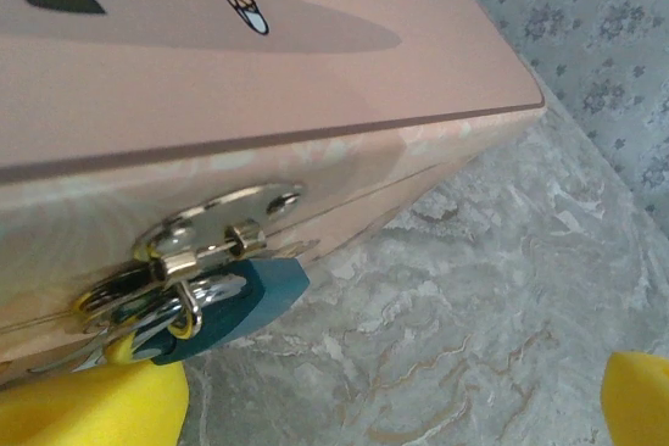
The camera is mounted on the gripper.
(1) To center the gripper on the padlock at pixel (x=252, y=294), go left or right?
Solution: Left.
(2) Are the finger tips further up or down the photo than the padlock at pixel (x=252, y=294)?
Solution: Down.
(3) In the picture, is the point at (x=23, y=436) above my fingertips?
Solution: No.
